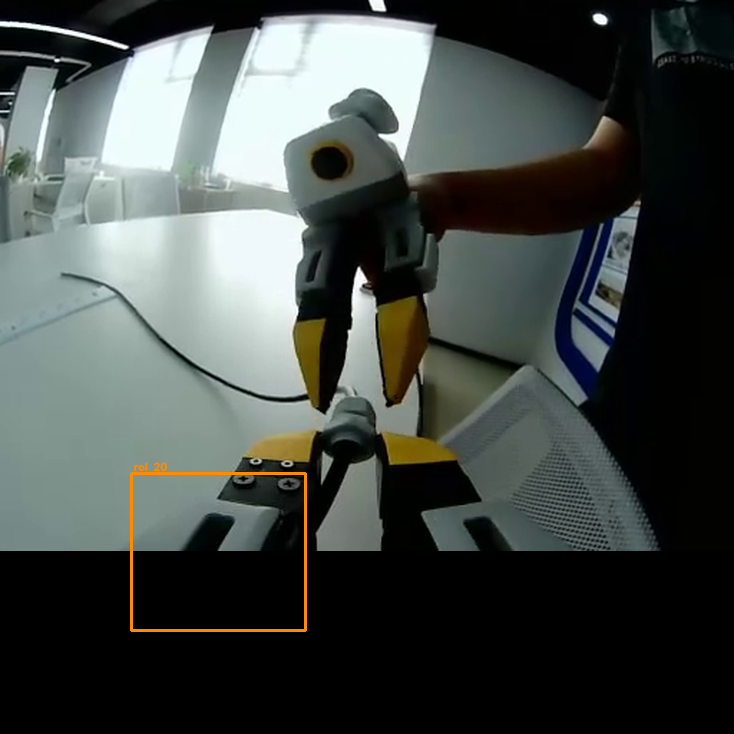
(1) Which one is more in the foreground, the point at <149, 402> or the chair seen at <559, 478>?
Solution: chair seen at <559, 478>
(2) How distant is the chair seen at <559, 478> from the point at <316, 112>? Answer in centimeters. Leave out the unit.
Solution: 287.0
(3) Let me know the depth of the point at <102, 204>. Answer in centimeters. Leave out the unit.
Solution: 234.2
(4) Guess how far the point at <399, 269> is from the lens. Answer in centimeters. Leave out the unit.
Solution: 16.7
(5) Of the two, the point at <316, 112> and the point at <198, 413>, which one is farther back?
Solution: point at <316, 112>
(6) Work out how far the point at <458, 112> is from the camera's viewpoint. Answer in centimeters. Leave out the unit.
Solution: 206.8
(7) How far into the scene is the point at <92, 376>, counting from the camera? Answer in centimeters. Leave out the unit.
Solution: 24.6
